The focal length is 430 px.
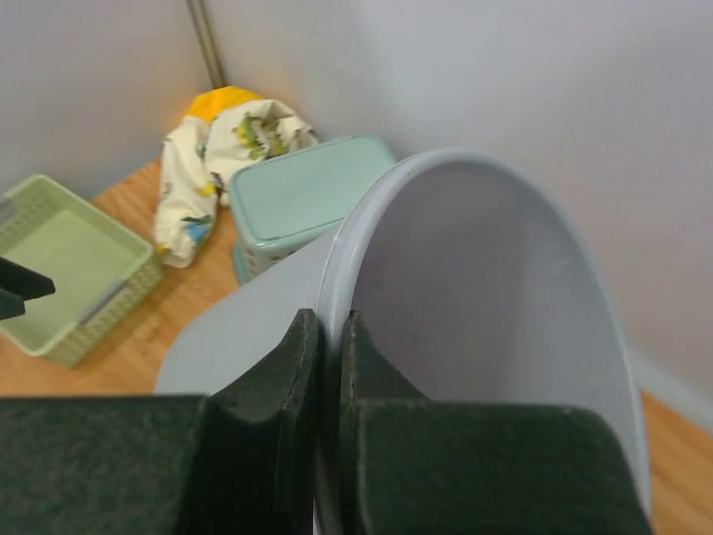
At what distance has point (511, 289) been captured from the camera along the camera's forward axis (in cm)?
24.6

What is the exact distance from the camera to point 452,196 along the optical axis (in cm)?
21.6

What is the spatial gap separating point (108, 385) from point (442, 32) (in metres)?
0.647

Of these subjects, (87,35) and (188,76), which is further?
(188,76)

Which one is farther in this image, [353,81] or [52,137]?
[52,137]

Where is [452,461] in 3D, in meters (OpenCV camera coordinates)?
(0.007, 0.014, 0.031)

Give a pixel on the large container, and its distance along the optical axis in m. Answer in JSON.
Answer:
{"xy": [479, 290], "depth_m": 0.249}

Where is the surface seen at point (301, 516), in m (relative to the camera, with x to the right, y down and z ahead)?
(-0.010, 0.046, 0.078)

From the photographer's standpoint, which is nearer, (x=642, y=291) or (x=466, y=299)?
(x=466, y=299)

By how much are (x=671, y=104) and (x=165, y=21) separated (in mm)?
782

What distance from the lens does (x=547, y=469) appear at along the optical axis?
31 mm

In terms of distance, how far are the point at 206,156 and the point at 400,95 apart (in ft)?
1.184

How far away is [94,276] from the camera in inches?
28.03

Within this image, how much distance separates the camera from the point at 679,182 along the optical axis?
427mm

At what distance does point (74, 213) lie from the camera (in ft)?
2.546

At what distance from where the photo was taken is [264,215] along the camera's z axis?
562 millimetres

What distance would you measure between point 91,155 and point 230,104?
0.899ft

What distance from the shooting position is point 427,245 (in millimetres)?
236
